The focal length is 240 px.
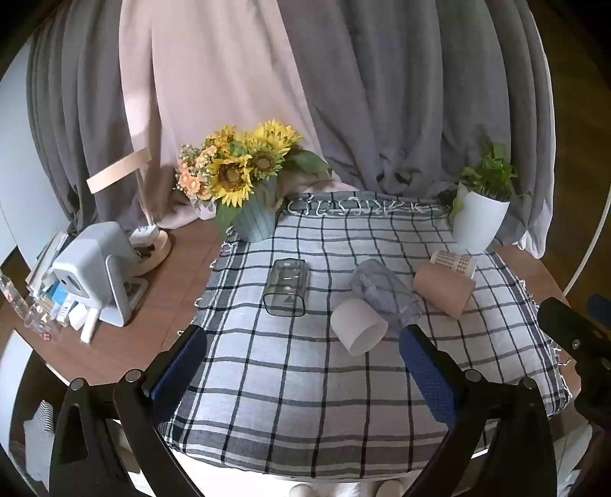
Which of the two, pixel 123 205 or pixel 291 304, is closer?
pixel 291 304

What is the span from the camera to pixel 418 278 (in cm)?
37.1

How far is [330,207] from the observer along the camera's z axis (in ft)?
2.056

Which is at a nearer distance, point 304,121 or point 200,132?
point 200,132

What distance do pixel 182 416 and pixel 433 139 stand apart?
2.376 ft

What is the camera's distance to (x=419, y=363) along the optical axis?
0.265 feet

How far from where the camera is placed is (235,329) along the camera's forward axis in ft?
1.213

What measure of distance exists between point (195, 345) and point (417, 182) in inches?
24.35

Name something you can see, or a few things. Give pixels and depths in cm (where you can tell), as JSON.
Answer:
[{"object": "dark clear square cup", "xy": [286, 286]}, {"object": "wooden table", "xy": [168, 291], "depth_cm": 45.6}, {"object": "clear ribbed cup", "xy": [384, 292]}, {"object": "white plant pot", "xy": [479, 221], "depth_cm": 41.2}, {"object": "white cup", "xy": [357, 325], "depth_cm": 29.5}, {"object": "checked cloth", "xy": [297, 386], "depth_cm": 29.1}]

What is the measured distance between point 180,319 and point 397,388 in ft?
1.281

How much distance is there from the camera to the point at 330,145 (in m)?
0.587

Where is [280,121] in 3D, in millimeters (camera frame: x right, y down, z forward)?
(-53, -330, 487)

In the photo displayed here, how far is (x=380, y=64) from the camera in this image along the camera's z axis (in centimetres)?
36.2

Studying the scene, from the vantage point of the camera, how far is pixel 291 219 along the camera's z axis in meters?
0.628

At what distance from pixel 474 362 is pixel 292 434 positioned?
0.292m

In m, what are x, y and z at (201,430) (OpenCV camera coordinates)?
(-0.139, 0.232, 0.237)

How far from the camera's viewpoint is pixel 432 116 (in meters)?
0.396

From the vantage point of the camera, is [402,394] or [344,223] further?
[344,223]
